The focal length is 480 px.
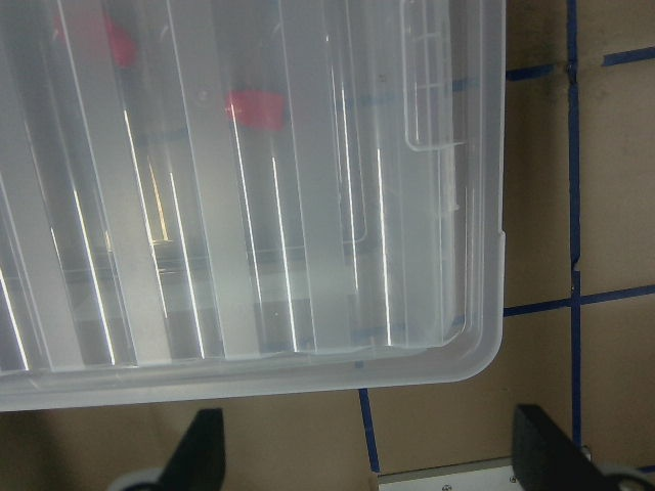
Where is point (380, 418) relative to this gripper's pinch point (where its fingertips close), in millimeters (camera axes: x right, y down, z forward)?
(46, 140, 383)

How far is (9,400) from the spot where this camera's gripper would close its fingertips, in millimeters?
283

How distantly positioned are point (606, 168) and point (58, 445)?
664 millimetres

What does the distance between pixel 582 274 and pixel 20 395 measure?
1.671 ft

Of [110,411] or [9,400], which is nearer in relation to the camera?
[9,400]

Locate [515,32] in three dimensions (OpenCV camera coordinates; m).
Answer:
(0.167, -0.192, 0.427)

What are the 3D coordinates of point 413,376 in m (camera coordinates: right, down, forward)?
(0.056, 0.087, 0.315)

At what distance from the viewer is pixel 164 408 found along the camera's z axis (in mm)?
537

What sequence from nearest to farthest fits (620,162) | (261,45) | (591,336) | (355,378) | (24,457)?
1. (355,378)
2. (261,45)
3. (620,162)
4. (591,336)
5. (24,457)

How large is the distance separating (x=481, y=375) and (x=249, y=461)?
11.30 inches

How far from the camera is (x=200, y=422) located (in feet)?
0.441

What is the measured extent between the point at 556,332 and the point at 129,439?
1.620ft

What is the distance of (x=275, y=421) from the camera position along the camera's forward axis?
544 millimetres

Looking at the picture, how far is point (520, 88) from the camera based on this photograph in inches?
17.36

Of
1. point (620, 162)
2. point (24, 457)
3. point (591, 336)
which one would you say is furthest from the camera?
point (24, 457)

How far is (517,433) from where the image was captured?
0.462 ft

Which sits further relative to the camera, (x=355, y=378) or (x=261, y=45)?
(x=261, y=45)

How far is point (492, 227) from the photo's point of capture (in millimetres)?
279

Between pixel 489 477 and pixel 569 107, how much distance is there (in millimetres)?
424

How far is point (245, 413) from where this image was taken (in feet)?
1.772

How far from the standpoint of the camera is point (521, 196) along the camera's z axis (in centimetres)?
47.1

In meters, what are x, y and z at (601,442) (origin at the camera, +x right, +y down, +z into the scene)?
(0.319, 0.232, 0.557)

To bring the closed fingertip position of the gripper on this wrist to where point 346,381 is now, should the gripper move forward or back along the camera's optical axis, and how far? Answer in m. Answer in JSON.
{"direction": "forward", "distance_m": 0.157}

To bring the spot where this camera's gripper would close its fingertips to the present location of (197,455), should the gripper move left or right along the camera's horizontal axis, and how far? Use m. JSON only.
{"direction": "left", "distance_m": 0.045}

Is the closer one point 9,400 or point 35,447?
point 9,400

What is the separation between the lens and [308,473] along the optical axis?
1.854ft

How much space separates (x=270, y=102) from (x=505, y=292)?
315 mm
